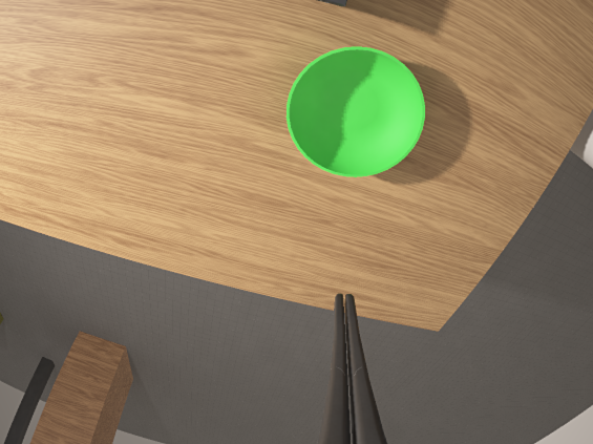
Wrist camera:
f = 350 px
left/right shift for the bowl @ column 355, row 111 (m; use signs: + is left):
-0.029
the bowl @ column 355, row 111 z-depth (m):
0.365
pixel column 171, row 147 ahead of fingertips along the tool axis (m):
0.305
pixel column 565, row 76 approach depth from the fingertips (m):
0.304
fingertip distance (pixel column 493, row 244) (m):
0.449
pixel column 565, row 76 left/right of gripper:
right
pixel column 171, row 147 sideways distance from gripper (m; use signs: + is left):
0.195
